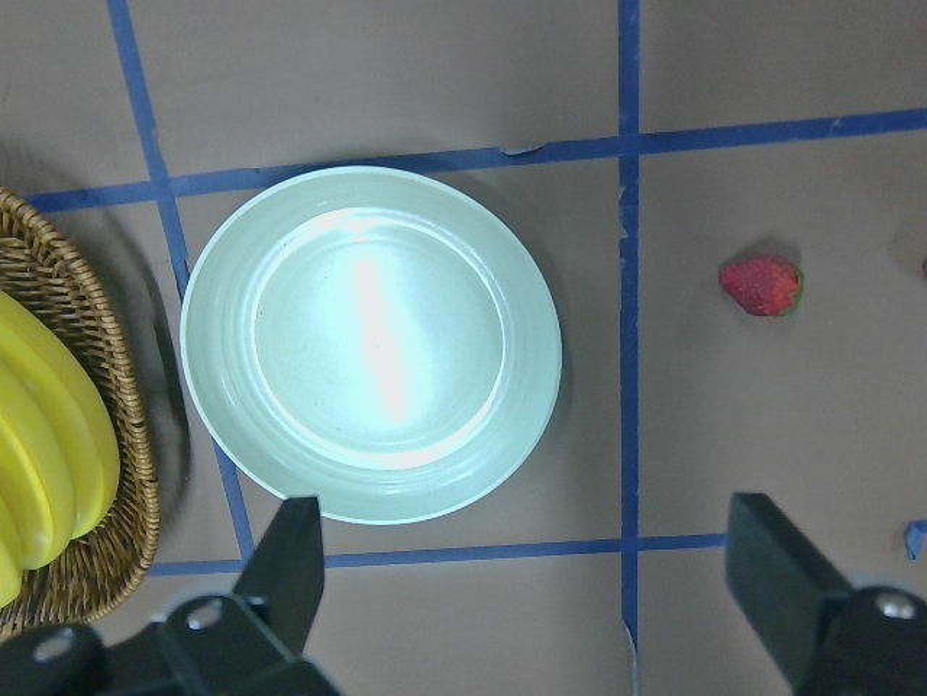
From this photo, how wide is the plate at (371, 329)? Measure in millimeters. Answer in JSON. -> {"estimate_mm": 196}
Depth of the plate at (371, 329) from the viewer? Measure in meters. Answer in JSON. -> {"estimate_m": 0.363}
